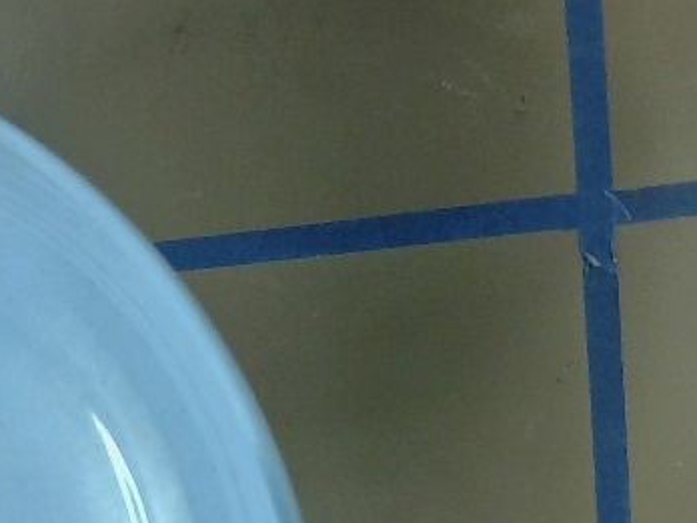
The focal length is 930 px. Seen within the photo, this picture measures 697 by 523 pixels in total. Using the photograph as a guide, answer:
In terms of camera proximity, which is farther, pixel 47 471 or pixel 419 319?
pixel 419 319

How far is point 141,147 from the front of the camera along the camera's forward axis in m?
0.277

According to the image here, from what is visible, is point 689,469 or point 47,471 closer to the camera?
point 47,471

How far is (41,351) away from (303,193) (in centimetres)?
12.2

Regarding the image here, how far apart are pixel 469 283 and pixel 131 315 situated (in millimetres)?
138

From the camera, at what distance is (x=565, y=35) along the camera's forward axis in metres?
0.272

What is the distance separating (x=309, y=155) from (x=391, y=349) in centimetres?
6.3

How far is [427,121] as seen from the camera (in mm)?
275

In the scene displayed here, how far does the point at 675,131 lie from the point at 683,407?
80 mm

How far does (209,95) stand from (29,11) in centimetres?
5.9

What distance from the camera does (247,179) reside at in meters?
0.278

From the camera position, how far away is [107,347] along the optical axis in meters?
0.168

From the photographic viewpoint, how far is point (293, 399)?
285 mm

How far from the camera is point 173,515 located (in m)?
0.169

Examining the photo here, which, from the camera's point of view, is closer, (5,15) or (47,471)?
(47,471)

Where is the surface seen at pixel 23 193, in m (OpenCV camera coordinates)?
(-0.057, -0.012, 0.161)

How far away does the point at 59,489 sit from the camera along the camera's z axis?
17.3cm

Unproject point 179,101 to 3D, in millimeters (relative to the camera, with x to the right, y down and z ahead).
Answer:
(-50, -47, 275)

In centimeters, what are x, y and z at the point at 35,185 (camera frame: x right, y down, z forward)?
(-5.5, -1.4, 16.0)

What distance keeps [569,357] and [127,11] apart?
0.165 metres

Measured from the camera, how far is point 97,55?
0.898 feet
